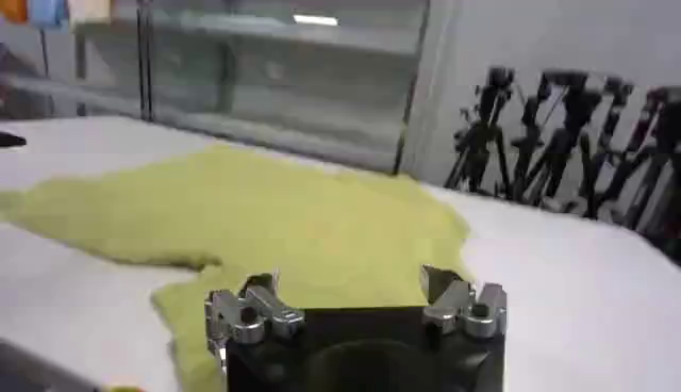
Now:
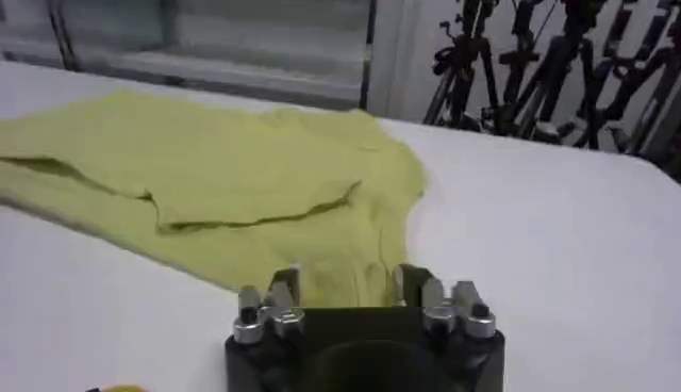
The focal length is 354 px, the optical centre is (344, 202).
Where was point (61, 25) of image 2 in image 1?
[148, 88]
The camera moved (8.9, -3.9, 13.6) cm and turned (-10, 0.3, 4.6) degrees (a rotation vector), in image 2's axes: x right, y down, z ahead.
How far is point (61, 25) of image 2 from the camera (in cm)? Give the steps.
Same point in image 1: (148, 88)
Lens distortion: small
Corrected for the turn = (148, 88) rotated by (10, -0.3, -4.6) degrees = (120, 33)
Parallax in x = 120 − 61 = 59 px
Pixels from centre = 120 − 344 = -224 px
Depth = (focal length × move right − pixels from centre × move ahead) ÷ parallax = (354 × 8.9 − (-224) × 13.6) ÷ 59 = (3150.6 − (-3046.4)) ÷ 59 = 6197 ÷ 59 = 105.0 cm
